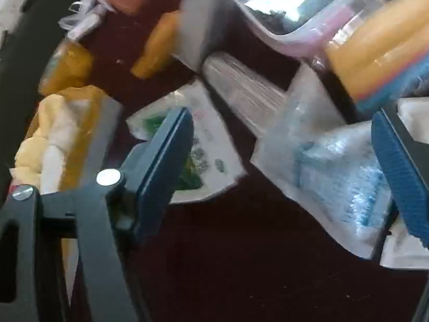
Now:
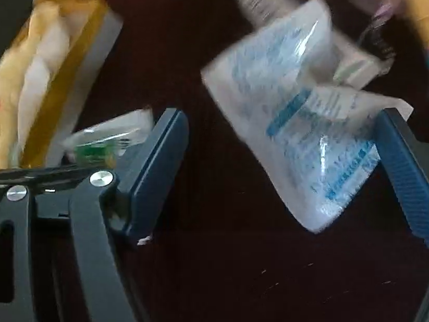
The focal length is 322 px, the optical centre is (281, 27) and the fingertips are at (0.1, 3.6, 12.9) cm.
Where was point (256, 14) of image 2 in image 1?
[219, 88]
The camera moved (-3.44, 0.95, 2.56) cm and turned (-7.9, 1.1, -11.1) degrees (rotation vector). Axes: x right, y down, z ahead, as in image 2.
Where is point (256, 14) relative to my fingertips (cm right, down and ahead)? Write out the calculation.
Same point in image 1: (219, 88)
Lens distortion: small
Without the rotation = (219, 88) rotated by (7.9, -1.1, 11.1) degrees = (207, 30)
Parallax in x = 207 - 256 = -49 px
Pixels from centre = 207 - 281 = -74 px
Depth = (focal length × move right - pixels from centre × move ahead) / parallax = (322 × (-3.44) - (-74) × 2.56) / (-49) = (-1107.68 - (-189.44)) / (-49) = -918.24 / (-49) = 18.7 cm
Right of the camera = (x - centre x) × depth / focal length = (256 - 281) × 18.7 / 322 = -1.5 cm
Down from the camera = (y - centre y) × depth / focal length = (14 - 27) × 18.7 / 322 = -0.8 cm
Offset = (right, down, depth) - fingertips = (-1.5, -0.8, 18.7) - (0.1, 3.6, 12.9) = (-1.6, -4.4, 5.8) cm
Between the fingers? no
